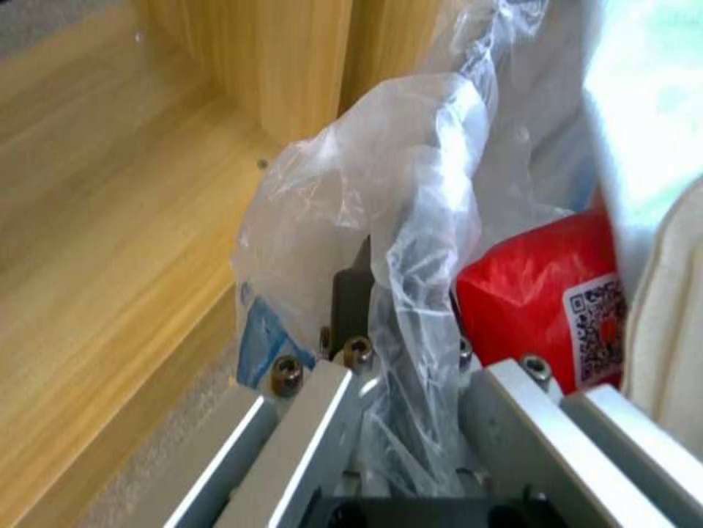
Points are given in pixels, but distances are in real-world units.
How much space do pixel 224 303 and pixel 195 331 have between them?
3.7 centimetres

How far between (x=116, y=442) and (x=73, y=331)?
91 mm

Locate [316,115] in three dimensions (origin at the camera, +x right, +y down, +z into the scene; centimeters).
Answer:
(-3.8, -12.8, 40.2)

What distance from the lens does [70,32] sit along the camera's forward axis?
1.609ft

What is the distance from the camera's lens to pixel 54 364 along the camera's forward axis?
1.080ft

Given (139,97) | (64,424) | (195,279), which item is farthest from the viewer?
(139,97)

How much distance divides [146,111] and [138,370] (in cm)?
26.2

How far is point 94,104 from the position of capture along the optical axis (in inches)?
17.71

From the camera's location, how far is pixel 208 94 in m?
0.488

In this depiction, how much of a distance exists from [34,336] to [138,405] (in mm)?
107

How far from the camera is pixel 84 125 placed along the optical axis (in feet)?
1.428

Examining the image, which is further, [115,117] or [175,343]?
[115,117]

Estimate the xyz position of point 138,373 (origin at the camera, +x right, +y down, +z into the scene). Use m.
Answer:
(-0.206, 0.078, 0.342)

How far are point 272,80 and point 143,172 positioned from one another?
0.578 feet

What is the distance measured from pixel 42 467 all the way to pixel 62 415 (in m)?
0.033

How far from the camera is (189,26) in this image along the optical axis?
463 millimetres

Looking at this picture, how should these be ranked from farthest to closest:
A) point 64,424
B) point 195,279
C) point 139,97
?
point 139,97 > point 195,279 > point 64,424

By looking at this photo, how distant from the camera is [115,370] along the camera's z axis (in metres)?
0.339

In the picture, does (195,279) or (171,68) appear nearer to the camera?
(195,279)

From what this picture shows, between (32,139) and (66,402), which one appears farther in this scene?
(32,139)

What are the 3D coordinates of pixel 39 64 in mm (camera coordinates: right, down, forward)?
(-405, -198, 458)

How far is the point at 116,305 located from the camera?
1.181 feet

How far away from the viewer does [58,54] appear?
1.546ft
